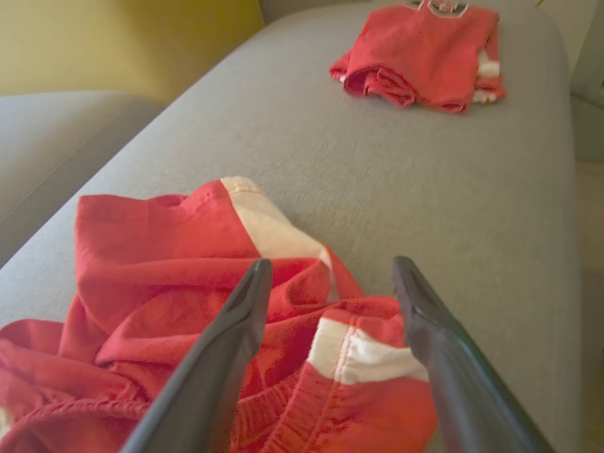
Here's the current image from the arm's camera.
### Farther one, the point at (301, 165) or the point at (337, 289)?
Between the point at (301, 165) and the point at (337, 289), the object deeper in the scene is the point at (301, 165).

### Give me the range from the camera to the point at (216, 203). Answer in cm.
Along the camera's viewing axis, the point at (216, 203) is 21.0 centimeters out.

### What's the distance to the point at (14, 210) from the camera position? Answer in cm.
The point at (14, 210) has a depth from the camera of 48.2 centimeters.

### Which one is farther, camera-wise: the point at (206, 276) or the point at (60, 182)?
In terms of distance to the camera, between the point at (206, 276) and the point at (60, 182) the larger belongs to the point at (60, 182).

